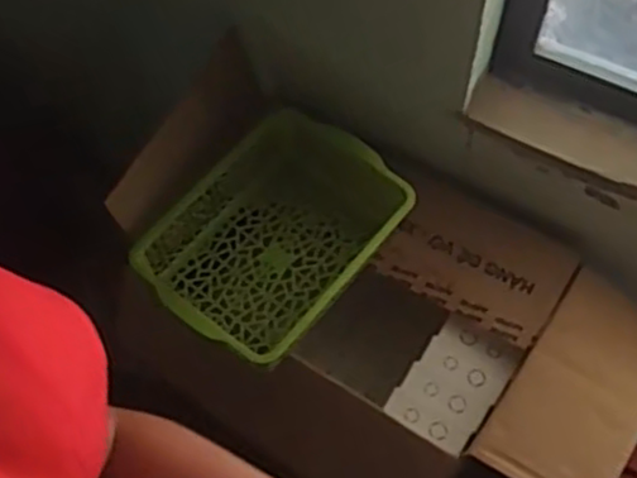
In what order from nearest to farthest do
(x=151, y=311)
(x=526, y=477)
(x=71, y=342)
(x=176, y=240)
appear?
(x=71, y=342) < (x=526, y=477) < (x=176, y=240) < (x=151, y=311)

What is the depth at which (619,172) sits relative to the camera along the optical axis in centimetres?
101.7

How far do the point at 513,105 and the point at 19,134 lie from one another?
77.8cm

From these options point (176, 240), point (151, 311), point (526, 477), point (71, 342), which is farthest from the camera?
point (151, 311)

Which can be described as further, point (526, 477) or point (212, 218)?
point (212, 218)

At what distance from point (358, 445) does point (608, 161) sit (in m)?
0.442

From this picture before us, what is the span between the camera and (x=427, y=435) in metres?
1.041

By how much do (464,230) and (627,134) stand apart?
0.736 ft

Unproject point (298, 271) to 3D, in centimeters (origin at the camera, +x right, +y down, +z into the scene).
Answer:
(-2.4, 4.0, 109.2)

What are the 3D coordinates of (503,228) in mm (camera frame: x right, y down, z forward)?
(235, -14, 1117)

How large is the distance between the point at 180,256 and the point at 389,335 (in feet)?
0.917

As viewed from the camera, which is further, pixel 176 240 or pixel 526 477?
pixel 176 240

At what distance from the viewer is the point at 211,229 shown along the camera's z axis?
112.1cm

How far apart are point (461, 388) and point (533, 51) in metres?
0.408

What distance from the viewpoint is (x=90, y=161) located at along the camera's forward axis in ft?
4.725

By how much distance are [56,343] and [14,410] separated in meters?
0.080

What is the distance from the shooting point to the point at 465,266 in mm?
1102

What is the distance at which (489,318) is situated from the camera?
1074mm

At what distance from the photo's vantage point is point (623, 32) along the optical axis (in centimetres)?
98.5

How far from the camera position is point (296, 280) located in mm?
1086

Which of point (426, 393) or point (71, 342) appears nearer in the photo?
point (71, 342)

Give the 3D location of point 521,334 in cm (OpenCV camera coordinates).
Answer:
(24.5, 11.5, 106.5)

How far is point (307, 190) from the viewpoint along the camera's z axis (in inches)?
45.71
